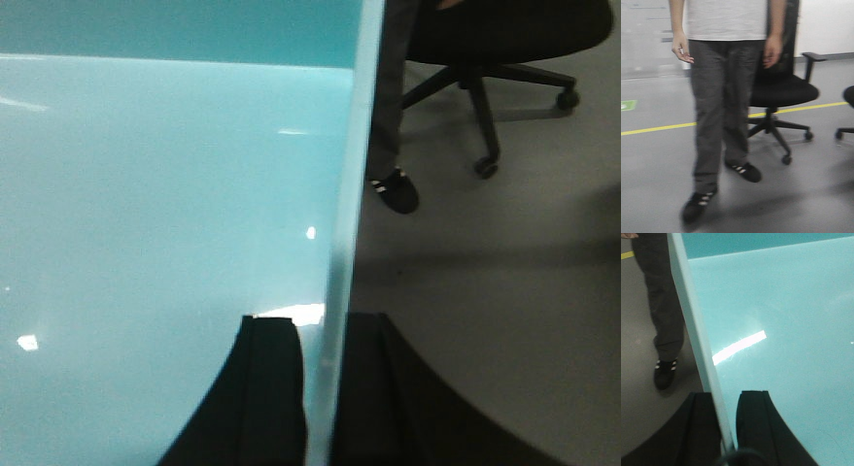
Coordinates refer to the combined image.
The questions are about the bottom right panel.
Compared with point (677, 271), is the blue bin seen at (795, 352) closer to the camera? no
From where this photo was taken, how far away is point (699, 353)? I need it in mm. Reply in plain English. The camera sees point (699, 353) at a depth of 135 millimetres.
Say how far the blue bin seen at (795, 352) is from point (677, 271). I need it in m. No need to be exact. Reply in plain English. The straight-line distance between the blue bin seen at (795, 352) and point (677, 271) is 0.13 metres.
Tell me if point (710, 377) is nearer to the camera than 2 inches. no
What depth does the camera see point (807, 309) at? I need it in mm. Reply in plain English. From the viewpoint of this photo, point (807, 309) is 231 millimetres away.
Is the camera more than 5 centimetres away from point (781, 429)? yes
